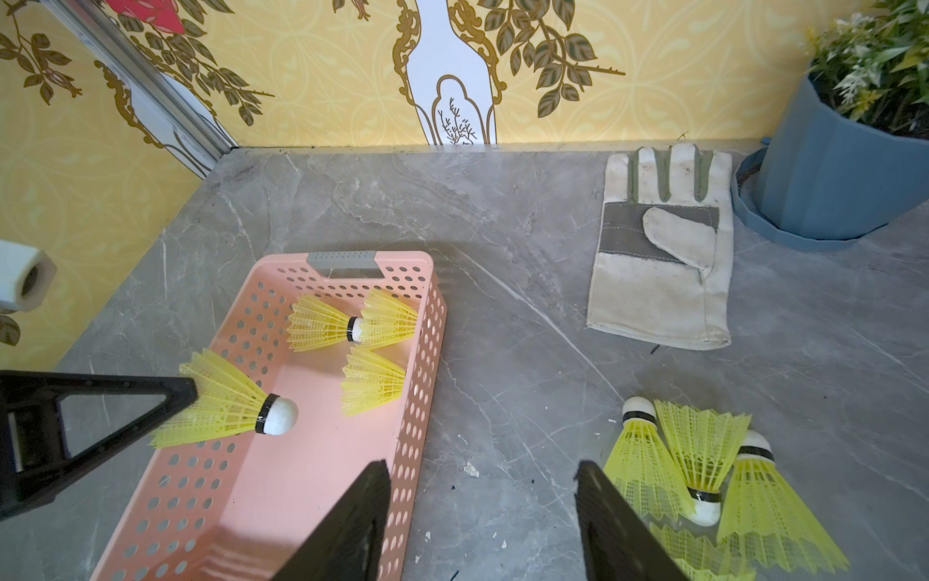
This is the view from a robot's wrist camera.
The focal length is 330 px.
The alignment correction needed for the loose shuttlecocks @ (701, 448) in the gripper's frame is 6.5 inches right and 4.5 inches down.
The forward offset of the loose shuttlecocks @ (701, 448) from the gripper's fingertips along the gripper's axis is 4.2 inches.
